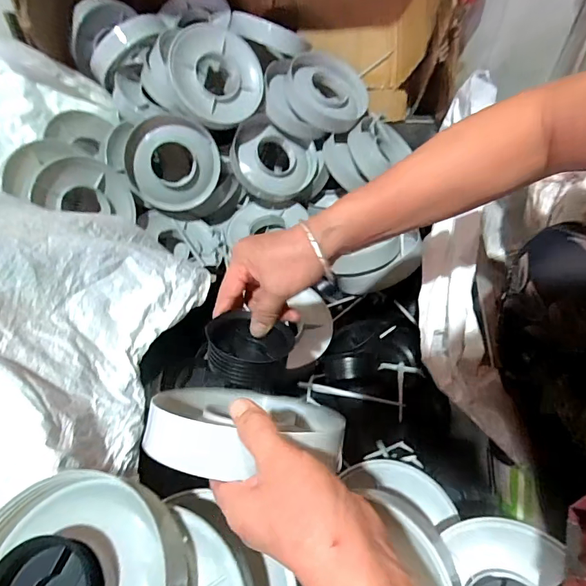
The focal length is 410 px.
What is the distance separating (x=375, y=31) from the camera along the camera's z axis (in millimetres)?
826

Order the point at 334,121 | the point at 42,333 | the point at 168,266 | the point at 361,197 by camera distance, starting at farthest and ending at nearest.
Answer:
the point at 334,121, the point at 168,266, the point at 42,333, the point at 361,197

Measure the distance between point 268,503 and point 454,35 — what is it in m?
0.76

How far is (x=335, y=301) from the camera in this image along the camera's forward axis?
26.50 inches

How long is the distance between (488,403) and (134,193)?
0.62m

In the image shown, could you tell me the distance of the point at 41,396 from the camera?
36.8cm

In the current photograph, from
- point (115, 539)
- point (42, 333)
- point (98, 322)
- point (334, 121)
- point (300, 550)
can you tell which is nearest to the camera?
point (300, 550)

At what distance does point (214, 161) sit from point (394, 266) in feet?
1.23

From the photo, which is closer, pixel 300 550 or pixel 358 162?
pixel 300 550

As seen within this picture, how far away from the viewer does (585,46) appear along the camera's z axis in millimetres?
659

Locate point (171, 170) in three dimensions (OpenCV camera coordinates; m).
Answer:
(-0.230, -0.234, 0.783)

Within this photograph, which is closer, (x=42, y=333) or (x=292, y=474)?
(x=292, y=474)

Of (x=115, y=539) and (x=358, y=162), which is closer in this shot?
(x=115, y=539)

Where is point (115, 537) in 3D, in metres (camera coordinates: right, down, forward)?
(-0.124, 0.171, 0.288)

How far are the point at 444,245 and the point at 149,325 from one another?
0.40 m

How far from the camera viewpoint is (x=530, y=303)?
1.209 ft

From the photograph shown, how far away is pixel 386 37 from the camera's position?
33.29 inches

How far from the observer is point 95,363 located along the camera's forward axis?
44.3cm

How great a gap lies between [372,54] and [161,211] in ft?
1.85

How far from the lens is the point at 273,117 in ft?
2.46

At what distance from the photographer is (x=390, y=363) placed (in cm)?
61.0

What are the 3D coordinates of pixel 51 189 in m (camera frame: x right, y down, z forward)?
(-0.350, -0.150, 0.596)

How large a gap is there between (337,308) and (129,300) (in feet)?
1.04
